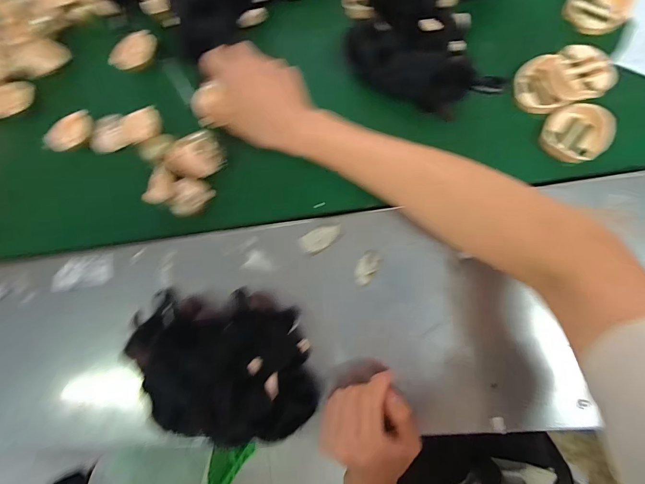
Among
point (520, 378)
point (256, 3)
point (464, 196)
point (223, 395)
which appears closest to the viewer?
point (464, 196)

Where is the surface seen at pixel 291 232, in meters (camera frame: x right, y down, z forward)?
(-0.038, -0.011, 0.386)

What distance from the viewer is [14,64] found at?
43.0 cm

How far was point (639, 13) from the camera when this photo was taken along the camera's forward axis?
35.9cm

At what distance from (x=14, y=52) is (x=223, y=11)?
29.4 cm

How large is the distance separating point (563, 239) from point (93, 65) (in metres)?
0.634

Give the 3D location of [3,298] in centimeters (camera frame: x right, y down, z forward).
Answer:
(-42.2, 7.5, 41.9)

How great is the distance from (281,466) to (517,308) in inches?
41.85

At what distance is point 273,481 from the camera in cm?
104.9

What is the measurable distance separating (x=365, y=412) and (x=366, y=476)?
9.7 cm

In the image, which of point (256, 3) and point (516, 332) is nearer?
point (516, 332)

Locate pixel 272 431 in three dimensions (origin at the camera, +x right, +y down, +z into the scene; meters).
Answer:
(-0.049, 0.184, 0.309)

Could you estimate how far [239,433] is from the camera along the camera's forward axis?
299 millimetres

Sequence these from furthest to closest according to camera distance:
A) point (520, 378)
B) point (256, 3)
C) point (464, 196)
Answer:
point (256, 3) > point (520, 378) > point (464, 196)

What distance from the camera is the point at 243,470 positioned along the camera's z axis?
102.2 centimetres

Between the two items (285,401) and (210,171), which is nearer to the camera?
(285,401)

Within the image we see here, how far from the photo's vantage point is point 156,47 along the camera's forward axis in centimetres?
42.3

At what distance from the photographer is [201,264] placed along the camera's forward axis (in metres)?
0.387

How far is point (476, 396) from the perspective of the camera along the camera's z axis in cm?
36.8

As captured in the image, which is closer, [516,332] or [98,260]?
[516,332]

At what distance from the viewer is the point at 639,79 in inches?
13.56

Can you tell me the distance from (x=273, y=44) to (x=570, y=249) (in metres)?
0.399

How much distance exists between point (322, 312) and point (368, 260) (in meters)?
0.096
